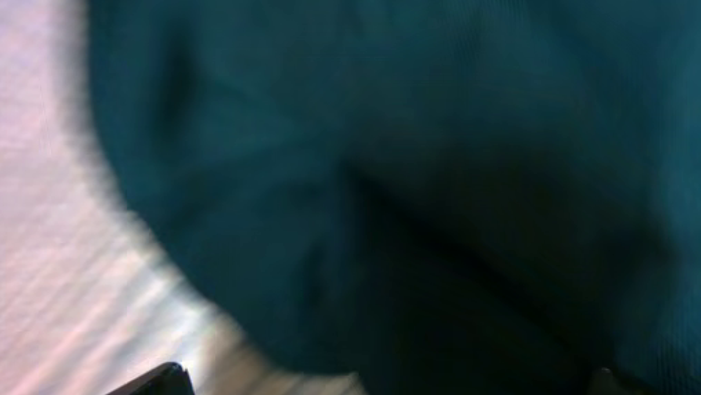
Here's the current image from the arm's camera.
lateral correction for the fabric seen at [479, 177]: right
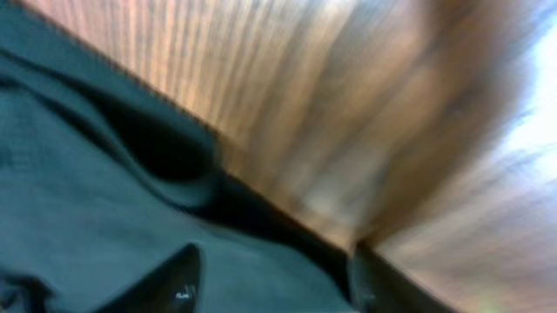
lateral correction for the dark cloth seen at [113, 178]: left
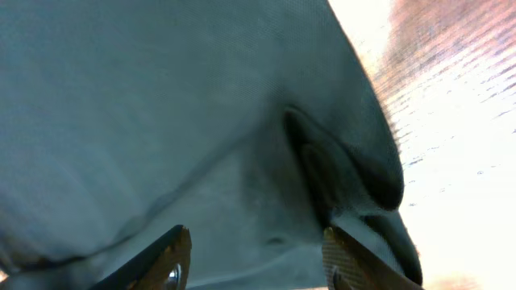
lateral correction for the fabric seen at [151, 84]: left
